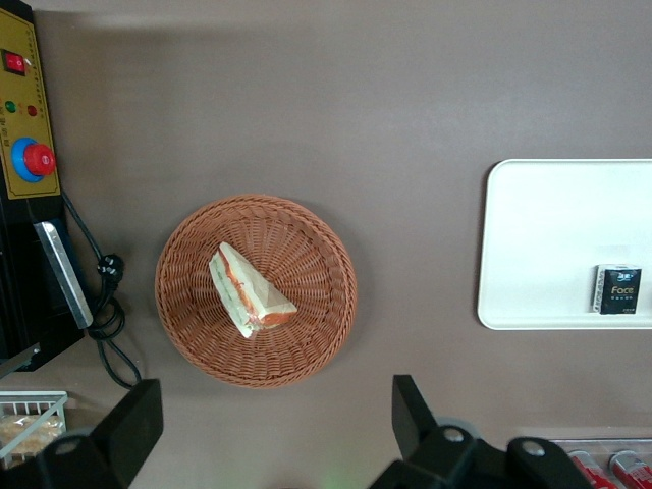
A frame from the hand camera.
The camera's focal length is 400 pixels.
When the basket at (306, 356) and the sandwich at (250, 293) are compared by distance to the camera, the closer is the sandwich.
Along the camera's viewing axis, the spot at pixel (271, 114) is 57.4 centimeters out.
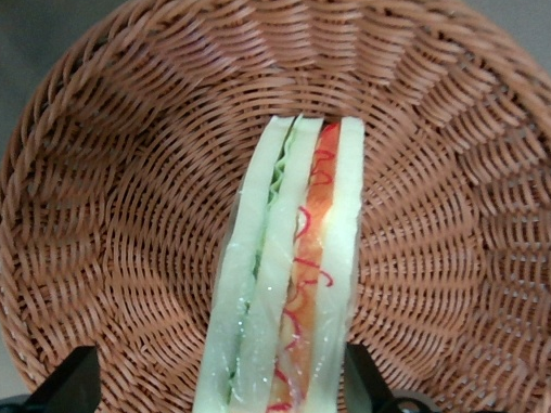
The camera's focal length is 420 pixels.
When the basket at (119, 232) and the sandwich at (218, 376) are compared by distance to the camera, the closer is the sandwich.
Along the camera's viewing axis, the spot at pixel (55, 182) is 20.9 centimeters out.
